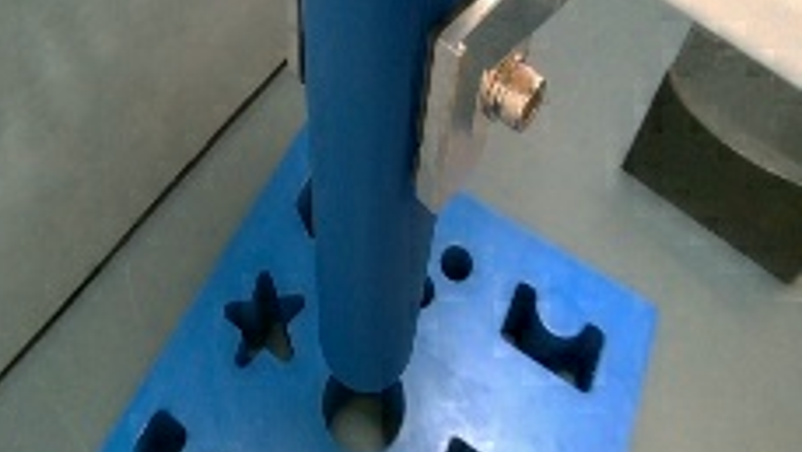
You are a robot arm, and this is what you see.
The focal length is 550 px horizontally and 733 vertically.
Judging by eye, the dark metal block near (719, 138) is 34 centimeters from the camera.
